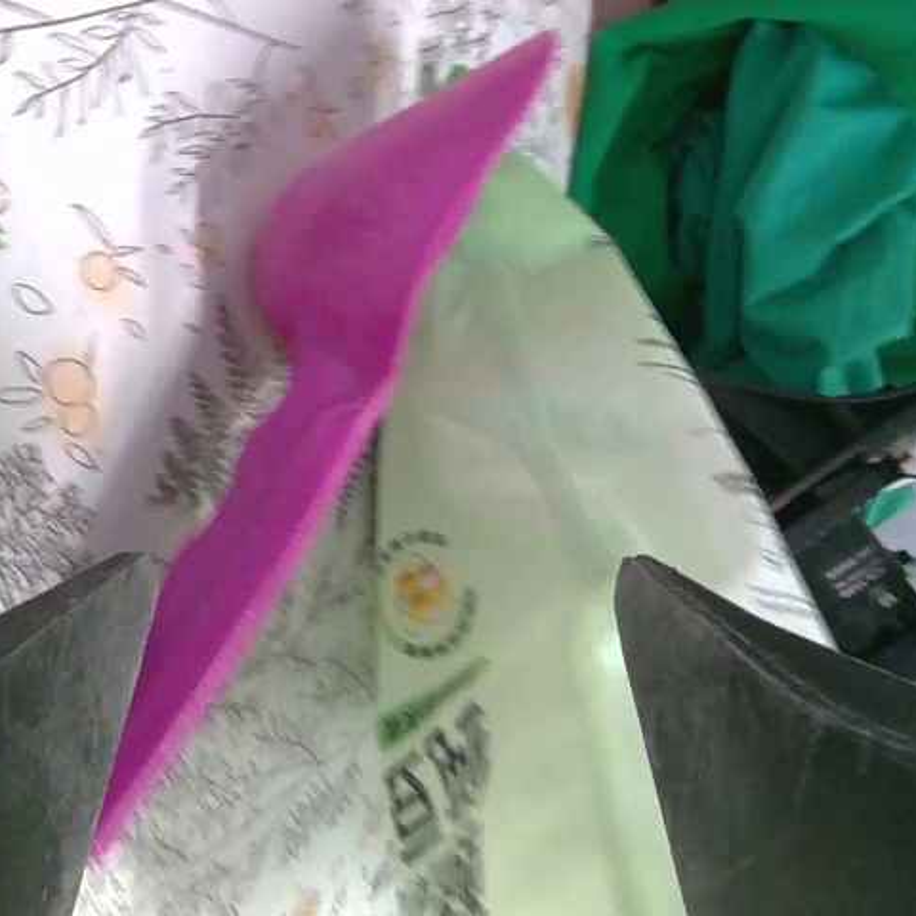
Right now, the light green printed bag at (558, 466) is 9 centimeters from the gripper tips.
